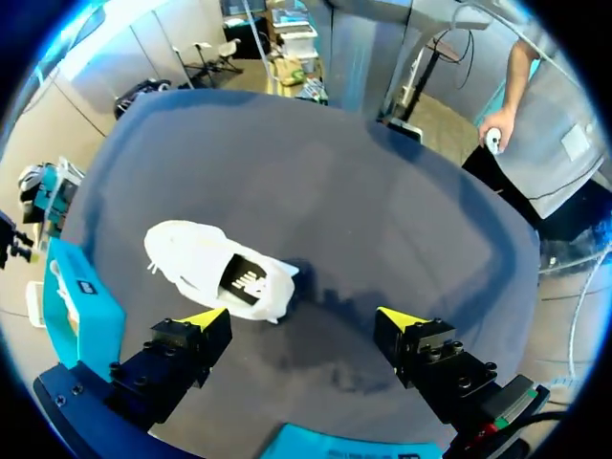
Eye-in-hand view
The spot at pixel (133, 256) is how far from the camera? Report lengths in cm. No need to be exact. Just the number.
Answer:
33
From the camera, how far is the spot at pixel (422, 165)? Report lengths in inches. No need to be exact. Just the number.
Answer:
14
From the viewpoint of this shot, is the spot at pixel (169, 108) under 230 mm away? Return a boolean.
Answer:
false
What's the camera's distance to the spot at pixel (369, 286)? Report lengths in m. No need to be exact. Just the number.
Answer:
0.31
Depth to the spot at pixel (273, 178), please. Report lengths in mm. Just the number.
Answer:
363
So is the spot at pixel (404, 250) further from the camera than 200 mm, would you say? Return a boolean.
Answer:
true
